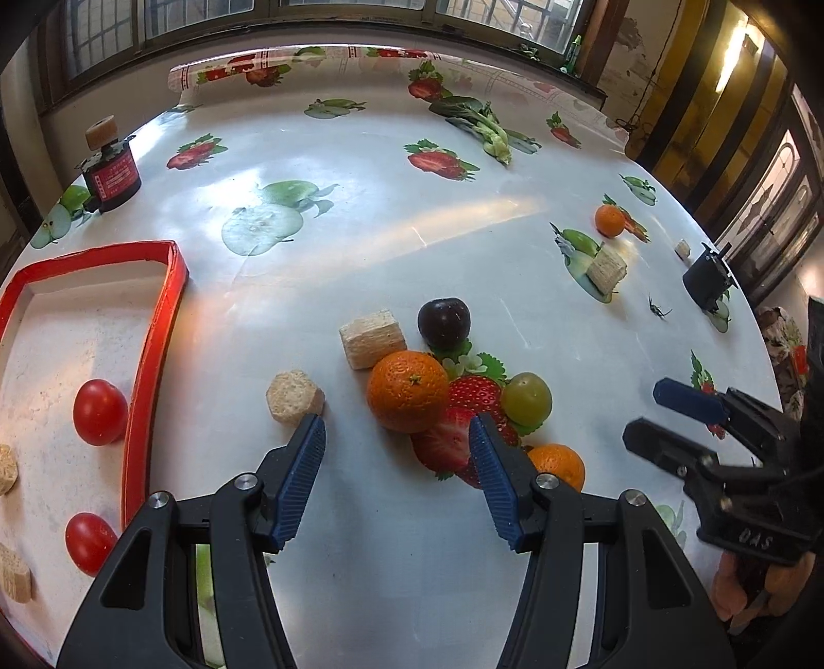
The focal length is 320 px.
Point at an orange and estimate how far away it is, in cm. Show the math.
Pixel: (407, 386)
Edge pixels: (407, 350), (407, 433)
Size in pixels = 433 − 350 = 83 px
Real size ≈ 3.5 cm
Depth = focal length × real size / size in pixels = 320 × 3.5 / 83 = 13.5 cm
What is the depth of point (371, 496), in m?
0.13
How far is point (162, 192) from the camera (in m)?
0.21
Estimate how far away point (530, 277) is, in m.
0.21
